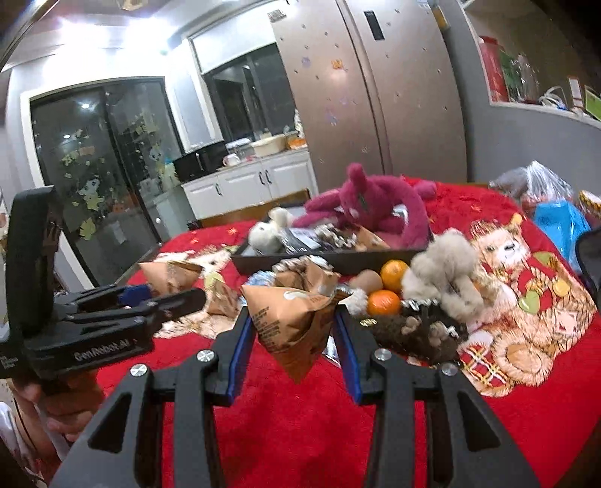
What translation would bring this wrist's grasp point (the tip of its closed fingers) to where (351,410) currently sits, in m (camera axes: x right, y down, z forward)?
(0.048, 0.100, 0.030)

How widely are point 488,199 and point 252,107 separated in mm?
2191

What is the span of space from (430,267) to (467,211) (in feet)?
0.891

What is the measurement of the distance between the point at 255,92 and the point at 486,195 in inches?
85.44

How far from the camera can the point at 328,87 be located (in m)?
0.963

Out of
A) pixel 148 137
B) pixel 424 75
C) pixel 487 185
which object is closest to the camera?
pixel 487 185

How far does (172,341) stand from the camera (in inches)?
11.32

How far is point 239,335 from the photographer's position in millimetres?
89

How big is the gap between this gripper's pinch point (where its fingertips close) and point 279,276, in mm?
159

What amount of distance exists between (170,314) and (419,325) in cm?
19.9

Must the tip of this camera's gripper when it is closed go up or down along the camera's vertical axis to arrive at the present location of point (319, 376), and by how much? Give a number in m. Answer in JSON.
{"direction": "down", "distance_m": 0.085}

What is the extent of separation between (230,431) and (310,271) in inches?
7.96

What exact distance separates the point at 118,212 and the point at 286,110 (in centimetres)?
172.0

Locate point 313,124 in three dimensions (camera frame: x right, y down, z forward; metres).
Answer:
(0.098, -0.678, 1.101)

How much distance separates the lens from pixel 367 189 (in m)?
0.346

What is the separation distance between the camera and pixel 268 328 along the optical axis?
0.095 metres

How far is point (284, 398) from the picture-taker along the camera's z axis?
18.8 cm

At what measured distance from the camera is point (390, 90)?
2.886 feet

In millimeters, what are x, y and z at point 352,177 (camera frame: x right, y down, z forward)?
(88, -112, 333)

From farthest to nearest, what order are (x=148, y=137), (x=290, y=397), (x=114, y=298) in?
(x=148, y=137) > (x=290, y=397) > (x=114, y=298)

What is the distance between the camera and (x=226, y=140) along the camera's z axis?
214.7 centimetres

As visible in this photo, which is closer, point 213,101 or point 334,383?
point 334,383

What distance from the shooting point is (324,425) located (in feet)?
0.505

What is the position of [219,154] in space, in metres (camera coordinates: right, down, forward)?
(-0.695, -0.902, 1.940)

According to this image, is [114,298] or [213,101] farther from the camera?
[213,101]

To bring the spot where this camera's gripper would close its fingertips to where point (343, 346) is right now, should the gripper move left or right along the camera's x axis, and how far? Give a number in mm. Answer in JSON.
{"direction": "right", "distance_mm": 19}

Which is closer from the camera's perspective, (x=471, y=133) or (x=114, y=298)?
(x=114, y=298)
